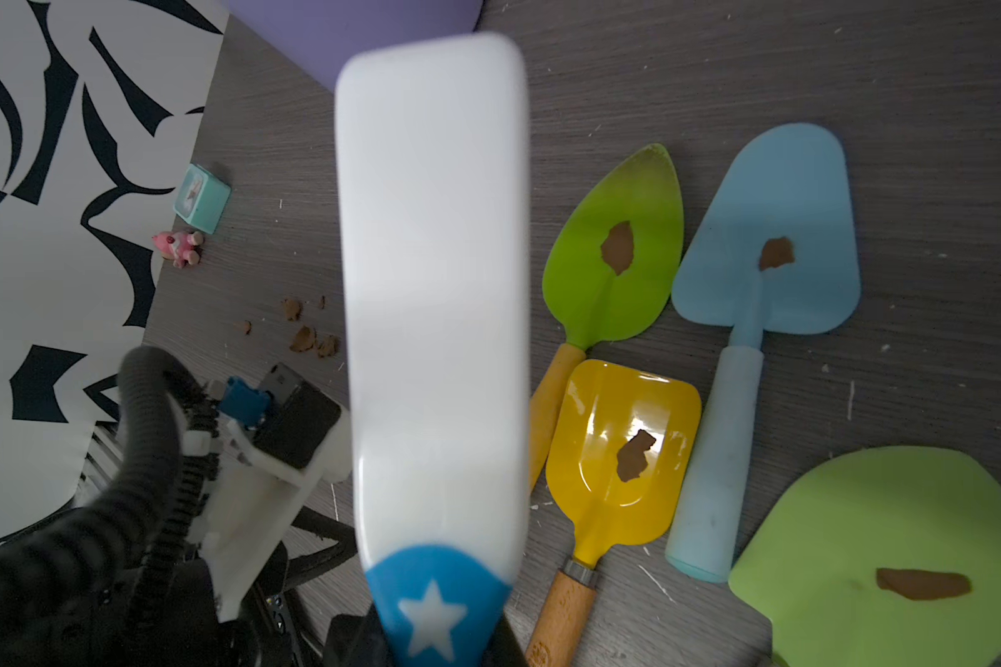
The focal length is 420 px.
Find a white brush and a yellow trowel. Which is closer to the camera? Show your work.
White brush: at (434, 260), depth ≈ 7.0 cm
Yellow trowel: at (623, 447), depth ≈ 22.8 cm
Depths: 7.0 < 22.8
Closer to the camera: white brush
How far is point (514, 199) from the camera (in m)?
0.07
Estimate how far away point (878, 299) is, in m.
0.19
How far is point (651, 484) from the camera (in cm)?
21.8
